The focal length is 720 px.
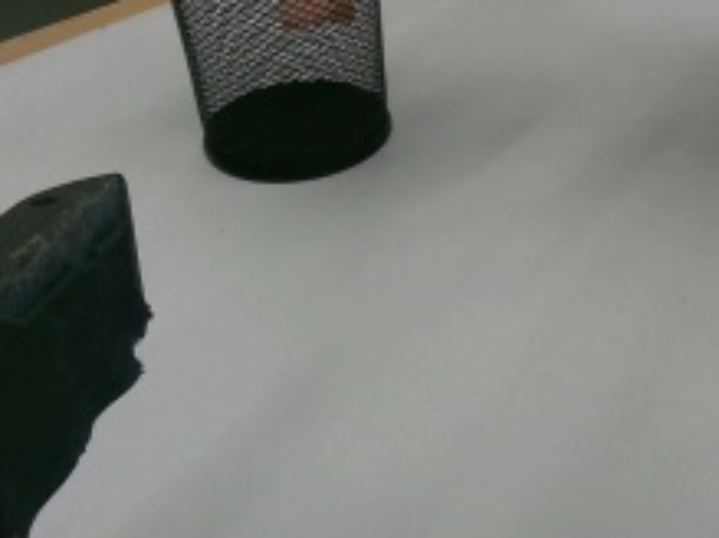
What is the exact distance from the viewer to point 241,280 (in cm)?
24.6

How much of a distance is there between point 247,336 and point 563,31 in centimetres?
26.7

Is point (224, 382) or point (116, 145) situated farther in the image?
point (116, 145)

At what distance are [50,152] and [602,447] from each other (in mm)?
270

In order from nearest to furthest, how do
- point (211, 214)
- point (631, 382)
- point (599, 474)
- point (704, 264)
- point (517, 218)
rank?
point (599, 474), point (631, 382), point (704, 264), point (517, 218), point (211, 214)

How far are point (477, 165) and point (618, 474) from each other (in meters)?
0.149

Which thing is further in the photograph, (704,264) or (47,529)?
(704,264)

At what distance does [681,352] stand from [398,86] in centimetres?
20.3

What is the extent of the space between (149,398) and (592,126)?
0.696 feet

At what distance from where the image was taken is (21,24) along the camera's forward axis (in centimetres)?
168.1

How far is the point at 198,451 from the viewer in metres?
0.193

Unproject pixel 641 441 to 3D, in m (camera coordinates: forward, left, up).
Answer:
(0.179, -0.072, -0.044)

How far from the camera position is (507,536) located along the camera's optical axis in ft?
0.537

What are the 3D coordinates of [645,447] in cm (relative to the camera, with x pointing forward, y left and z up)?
(17.8, -7.3, -4.5)

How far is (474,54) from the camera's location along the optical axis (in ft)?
1.225

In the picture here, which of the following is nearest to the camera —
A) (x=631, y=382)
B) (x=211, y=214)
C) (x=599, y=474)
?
(x=599, y=474)

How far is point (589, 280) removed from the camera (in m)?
0.228

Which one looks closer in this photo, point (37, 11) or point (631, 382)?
point (631, 382)

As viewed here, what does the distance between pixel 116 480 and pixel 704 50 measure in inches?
13.24

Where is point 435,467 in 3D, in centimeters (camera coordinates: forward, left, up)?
(18.0, -1.9, -5.0)

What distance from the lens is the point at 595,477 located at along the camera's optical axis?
0.567 ft

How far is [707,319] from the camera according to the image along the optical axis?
0.209 m

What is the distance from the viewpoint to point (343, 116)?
283 millimetres
